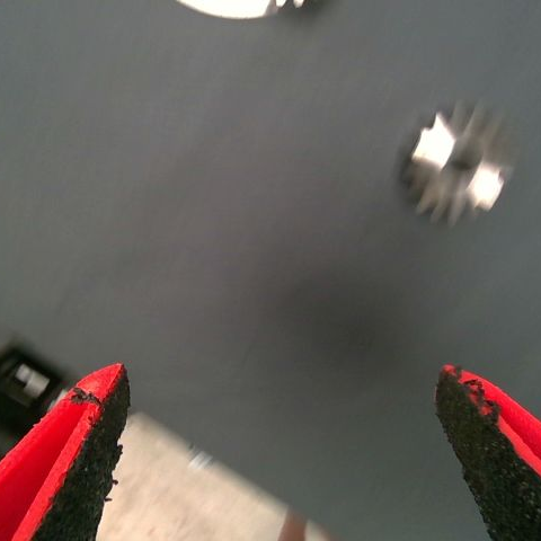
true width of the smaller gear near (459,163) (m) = 0.055
